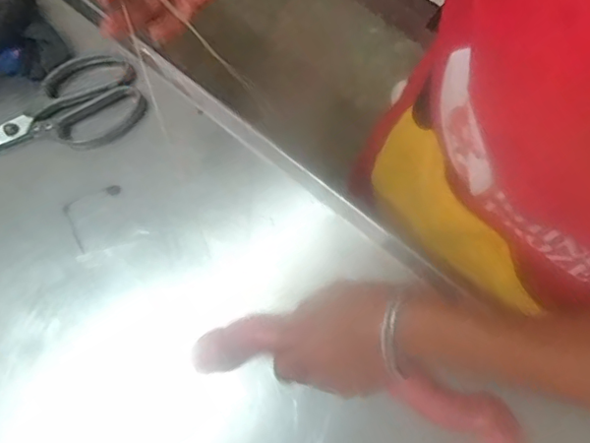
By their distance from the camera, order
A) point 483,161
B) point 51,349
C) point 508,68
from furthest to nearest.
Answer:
point 51,349 > point 483,161 > point 508,68

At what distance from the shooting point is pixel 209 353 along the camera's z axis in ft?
1.521

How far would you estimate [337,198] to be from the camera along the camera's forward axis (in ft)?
1.678

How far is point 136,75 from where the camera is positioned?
581 mm

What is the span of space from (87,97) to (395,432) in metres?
0.424

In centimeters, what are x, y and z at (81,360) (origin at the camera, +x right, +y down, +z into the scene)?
(-19.2, 12.7, 53.3)

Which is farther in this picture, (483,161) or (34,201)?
(34,201)

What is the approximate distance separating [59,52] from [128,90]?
0.076 meters

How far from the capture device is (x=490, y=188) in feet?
1.006

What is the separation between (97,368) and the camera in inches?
21.00

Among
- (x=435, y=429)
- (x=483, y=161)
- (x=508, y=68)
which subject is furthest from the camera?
(x=435, y=429)

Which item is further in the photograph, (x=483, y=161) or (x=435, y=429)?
(x=435, y=429)

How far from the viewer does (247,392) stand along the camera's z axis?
1.623 feet

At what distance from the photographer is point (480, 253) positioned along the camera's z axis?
0.454m

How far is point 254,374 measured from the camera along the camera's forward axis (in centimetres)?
49.6

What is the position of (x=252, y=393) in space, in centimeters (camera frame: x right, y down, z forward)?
(-3.5, 15.0, 49.3)

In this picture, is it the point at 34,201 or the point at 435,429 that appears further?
the point at 34,201

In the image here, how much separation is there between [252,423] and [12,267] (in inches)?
10.54

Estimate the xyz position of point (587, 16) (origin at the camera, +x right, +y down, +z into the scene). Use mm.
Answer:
(103, -72, 185)

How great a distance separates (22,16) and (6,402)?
1.163 feet

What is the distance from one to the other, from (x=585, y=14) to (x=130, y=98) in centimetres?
46.5

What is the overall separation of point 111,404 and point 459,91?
1.341 ft

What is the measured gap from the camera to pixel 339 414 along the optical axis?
458 mm
